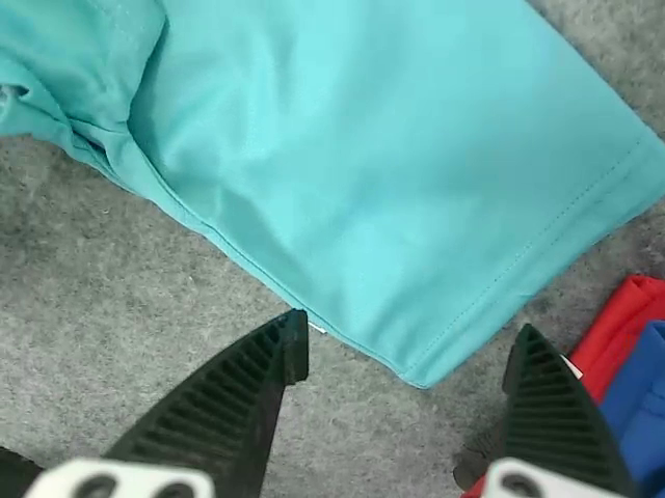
Query: What's the as-the-crow-flies distance from the surface at (x=299, y=198) to the surface at (x=223, y=90)? Reply in plain English.
Result: Straight-line distance, the surface at (x=299, y=198) to the surface at (x=223, y=90): 5.0 centimetres.
Query: What's the as-the-crow-flies distance from the surface at (x=381, y=125) to the surface at (x=595, y=465)? Reply in plain English.
Result: Straight-line distance, the surface at (x=381, y=125) to the surface at (x=595, y=465): 13.4 centimetres.
Query: What's the as-the-crow-flies distance from the surface at (x=363, y=278) to the surface at (x=19, y=67)? Reply in plain English.
Result: Straight-line distance, the surface at (x=363, y=278) to the surface at (x=19, y=67): 14.7 centimetres.
Query: In terms of distance from the camera, does the surface at (x=363, y=278) exceed the surface at (x=223, y=90)? Answer yes or no.
Result: yes
